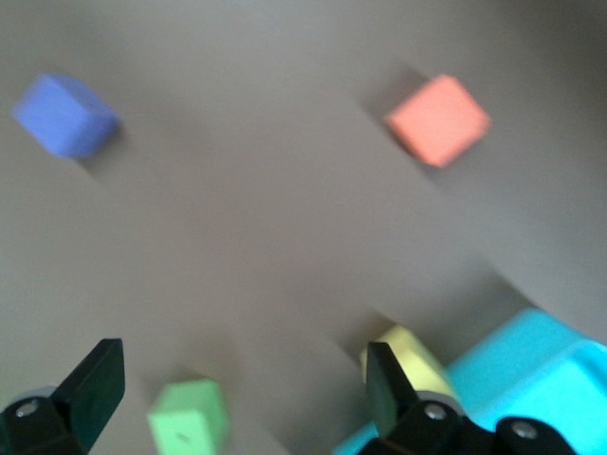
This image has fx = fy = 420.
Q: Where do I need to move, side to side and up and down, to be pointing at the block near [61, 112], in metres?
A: Left by 0.204m, up by 0.119m.
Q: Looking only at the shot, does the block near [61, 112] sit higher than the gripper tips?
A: Yes.
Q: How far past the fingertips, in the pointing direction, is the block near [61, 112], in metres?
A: About 0.270m.
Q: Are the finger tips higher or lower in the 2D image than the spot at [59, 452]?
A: Higher.
